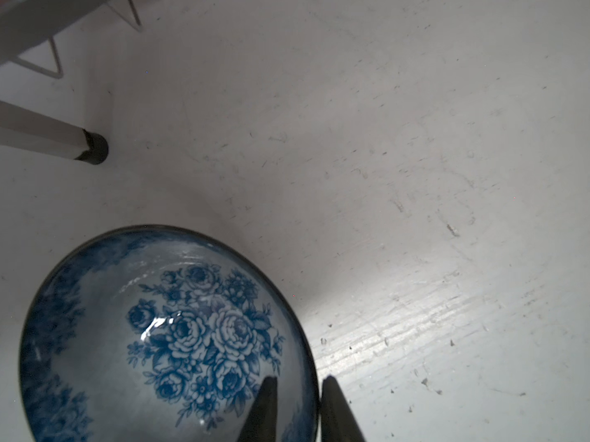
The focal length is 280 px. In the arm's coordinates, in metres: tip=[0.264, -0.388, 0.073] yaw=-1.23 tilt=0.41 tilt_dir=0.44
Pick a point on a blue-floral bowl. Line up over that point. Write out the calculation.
Blue-floral bowl: at (167, 352)
Where the gripper would land: (295, 373)
Error right in the image ≈ -0.065 m
Error up in the image ≈ -0.009 m (measured parallel to the ground, though from here the point appears above the landing spot)
Image right, in the arm's axes = (cos(yaw), sin(yaw)) = (cos(-1.23), sin(-1.23)) = (0.334, -0.942)
Image up, in the arm's axes = (-sin(yaw), cos(yaw)) = (0.942, 0.334)
Move = error right × image right + error up × image up = -0.065 × (0.334, -0.942) + (-0.009) × (0.942, 0.334) = (-0.030, 0.058) m
Goal = tip + move = (0.264, -0.388) + (-0.030, 0.058) = (0.234, -0.330) m
Distance to move = √((-0.030)² + 0.058²) = 0.065 m
Lined up before moving (within 0.02 m)? 0.065 ≥ 0.02, so no
